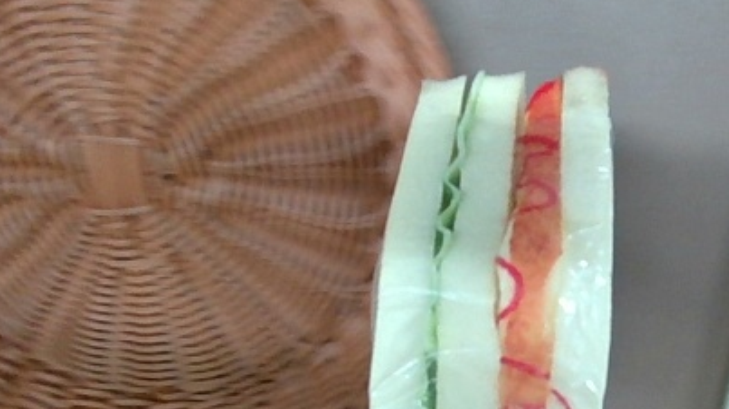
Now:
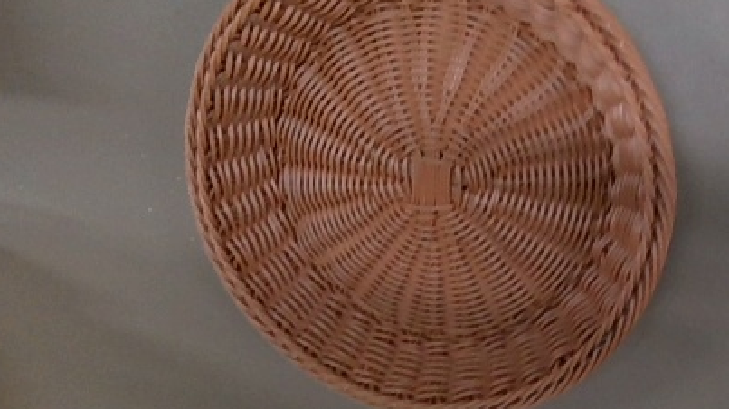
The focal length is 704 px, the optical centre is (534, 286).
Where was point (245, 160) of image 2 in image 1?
out of view
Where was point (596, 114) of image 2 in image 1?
[350, 57]
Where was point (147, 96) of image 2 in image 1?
out of view
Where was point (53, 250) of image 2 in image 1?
out of view
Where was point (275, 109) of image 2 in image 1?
out of view
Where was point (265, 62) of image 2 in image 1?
out of view
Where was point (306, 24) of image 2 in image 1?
out of view
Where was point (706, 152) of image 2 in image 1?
hidden
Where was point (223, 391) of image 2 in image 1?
out of view
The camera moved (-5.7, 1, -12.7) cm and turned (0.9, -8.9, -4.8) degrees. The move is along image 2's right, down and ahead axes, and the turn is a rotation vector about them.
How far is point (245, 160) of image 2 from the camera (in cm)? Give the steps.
In image 1: out of view, so can't triangulate
Depth ≈ 44.0 cm
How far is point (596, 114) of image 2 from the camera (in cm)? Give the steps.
In image 1: (350, 57)
Lens distortion: small
Without the rotation = (350, 57) rotated by (-0.9, 8.9, 4.8) degrees = (482, 65)
Parallax in x = 482 - 596 = -114 px
Pixels from centre = 482 - 534 = -52 px
Depth = (focal length · move right - pixels from centre · move ahead) / parallax = (704 · (-5.7) - (-52) · (-12.7)) / (-114) = (-4012.8 - 660.4) / (-114) = -4673.2 / (-114) = 41.0 cm
